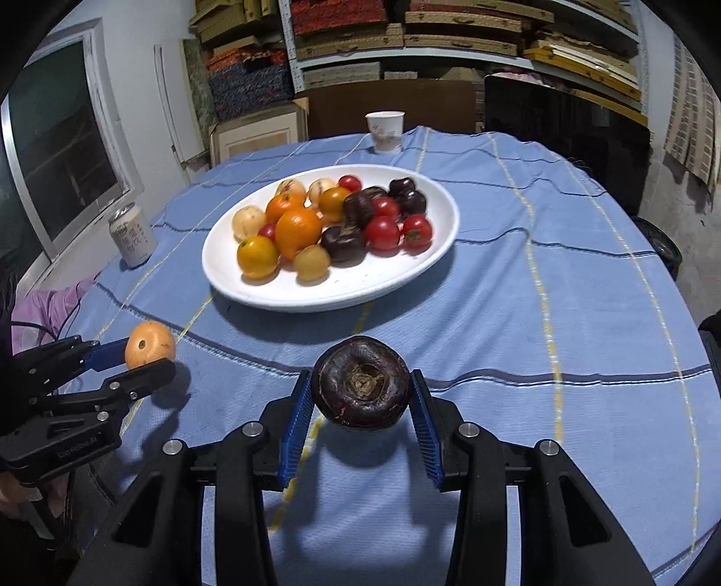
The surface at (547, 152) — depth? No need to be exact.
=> 0.46 meters or so.
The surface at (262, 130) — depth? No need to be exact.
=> 1.20 meters or so.
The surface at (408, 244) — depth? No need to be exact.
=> 0.23 meters or so.
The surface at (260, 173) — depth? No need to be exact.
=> 0.51 meters or so.
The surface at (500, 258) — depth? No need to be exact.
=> 0.23 meters or so.
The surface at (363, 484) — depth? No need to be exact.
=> 0.13 meters or so.
